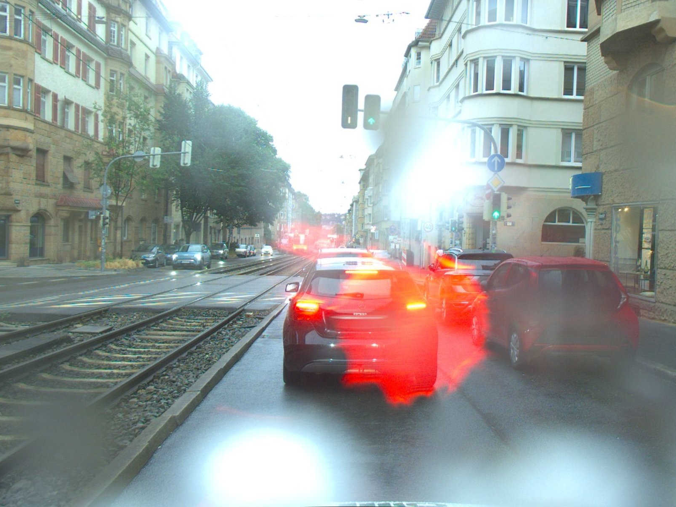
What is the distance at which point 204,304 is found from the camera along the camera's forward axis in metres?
17.6

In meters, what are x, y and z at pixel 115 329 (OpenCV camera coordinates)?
(-4.18, 1.37, 13.00)

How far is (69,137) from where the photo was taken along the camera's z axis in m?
41.1

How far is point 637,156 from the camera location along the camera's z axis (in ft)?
51.4

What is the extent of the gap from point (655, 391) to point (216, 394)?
195 inches

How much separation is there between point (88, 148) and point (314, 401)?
33.7 meters

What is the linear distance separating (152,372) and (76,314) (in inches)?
263

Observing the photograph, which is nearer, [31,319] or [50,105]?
[31,319]

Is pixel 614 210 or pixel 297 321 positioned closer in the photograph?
pixel 297 321

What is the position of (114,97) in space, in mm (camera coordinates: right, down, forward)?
(-15410, -10281, 47533)

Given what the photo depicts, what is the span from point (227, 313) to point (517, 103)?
2211cm

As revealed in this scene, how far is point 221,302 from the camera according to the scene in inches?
707

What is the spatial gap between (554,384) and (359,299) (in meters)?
3.03

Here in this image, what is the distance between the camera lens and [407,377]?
24.4ft

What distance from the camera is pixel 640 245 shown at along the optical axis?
1858 cm

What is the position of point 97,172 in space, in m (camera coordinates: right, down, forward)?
(-13.54, -4.35, 38.81)

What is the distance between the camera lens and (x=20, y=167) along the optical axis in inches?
1381

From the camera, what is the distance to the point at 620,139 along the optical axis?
16694 mm

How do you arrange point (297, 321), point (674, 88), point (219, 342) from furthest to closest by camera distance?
point (674, 88) → point (219, 342) → point (297, 321)

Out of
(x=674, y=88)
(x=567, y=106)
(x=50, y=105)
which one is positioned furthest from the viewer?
(x=50, y=105)

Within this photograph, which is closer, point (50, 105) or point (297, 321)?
point (297, 321)

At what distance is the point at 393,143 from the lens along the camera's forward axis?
72653 millimetres

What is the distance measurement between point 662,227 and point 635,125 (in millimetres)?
3107
